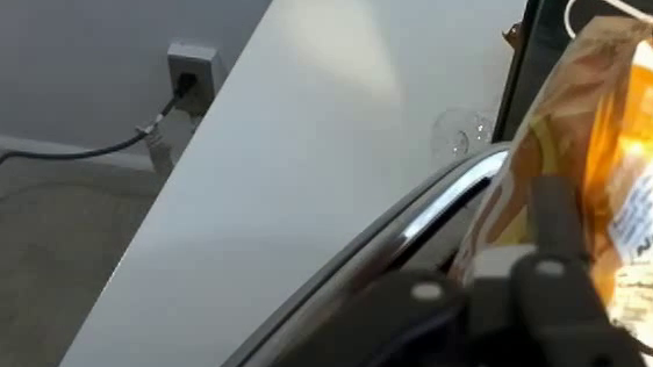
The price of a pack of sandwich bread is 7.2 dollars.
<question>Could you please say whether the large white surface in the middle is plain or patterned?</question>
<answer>It is plain, with only a soft patch of reflected light near the top.</answer>
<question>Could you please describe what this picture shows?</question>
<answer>It is a tilted, slightly blurry view of a plain white surface, with a cable plugged into a wall socket on the left, and a curved shiny metallic edge, dark gripper parts and colourful plastic packaging on the right.</answer>
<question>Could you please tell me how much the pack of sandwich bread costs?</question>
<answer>The pack of sandwich bread costs 7.2 dollars.</answer>
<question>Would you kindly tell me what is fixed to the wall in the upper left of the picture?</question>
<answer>It is an electrical socket with a dark plug in it.</answer>
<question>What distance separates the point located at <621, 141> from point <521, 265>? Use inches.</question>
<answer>2.6 inches.</answer>
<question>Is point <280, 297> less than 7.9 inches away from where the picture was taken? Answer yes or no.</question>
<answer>No.</answer>
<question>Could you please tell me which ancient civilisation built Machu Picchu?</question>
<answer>Machu Picchu was built by the Inca civilisation.</answer>
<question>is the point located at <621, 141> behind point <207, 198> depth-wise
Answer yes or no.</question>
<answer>No.</answer>
